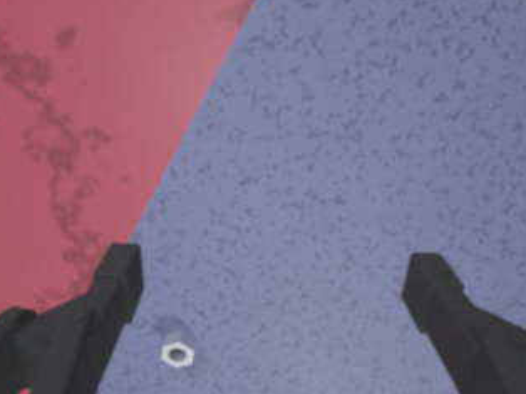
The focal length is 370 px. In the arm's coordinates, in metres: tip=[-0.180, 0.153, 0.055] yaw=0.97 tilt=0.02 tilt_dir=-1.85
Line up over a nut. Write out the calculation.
Nut: at (178, 341)
Where the gripper would land: (268, 169)
Error right in the picture ≈ -0.050 m
Error up in the picture ≈ -0.116 m
Picture right, in the arm's axes = (cos(yaw), sin(yaw)) = (cos(0.97), sin(0.97)) = (0.565, 0.825)
Picture up, in the arm's axes = (-sin(yaw), cos(yaw)) = (-0.825, 0.565)
Move = error right × picture right + error up × picture up = -0.050 × (0.565, 0.825) + (-0.116) × (-0.825, 0.565) = (0.067, -0.107) m
Goal = tip + move = (-0.180, 0.153) + (0.067, -0.107) = (-0.113, 0.046) m
Length of the move = √(0.067² + (-0.107)²) = 0.126 m
Already lined up (within 0.02 m)? 0.126 ≥ 0.02, so no
